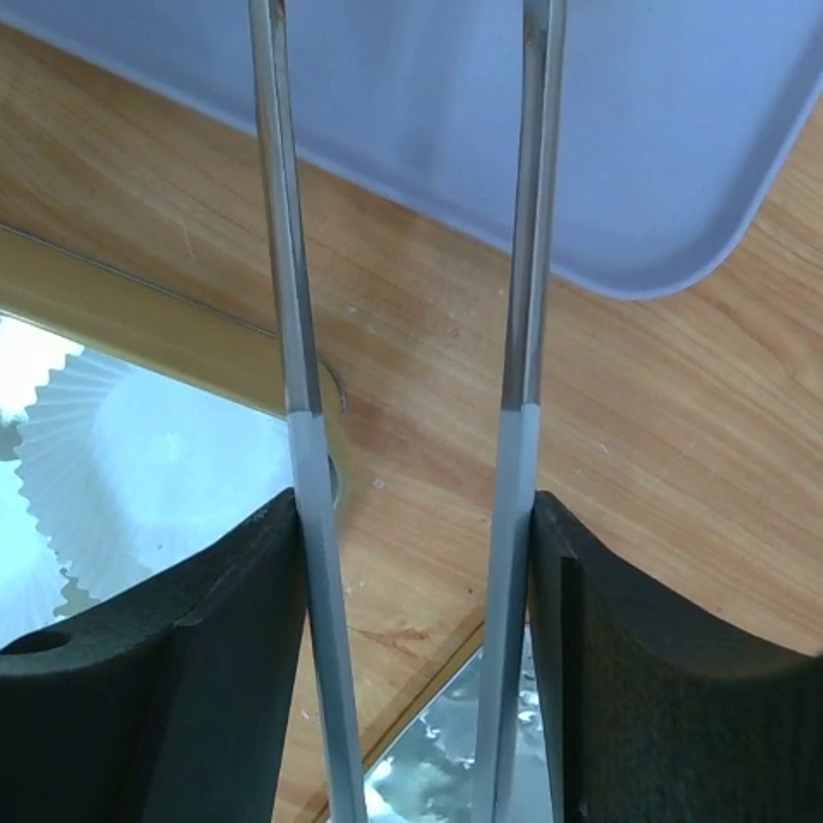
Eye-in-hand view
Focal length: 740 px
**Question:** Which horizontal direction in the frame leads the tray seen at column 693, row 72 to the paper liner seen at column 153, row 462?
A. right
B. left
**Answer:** B

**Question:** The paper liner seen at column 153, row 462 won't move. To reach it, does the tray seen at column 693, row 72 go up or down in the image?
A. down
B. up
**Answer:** A

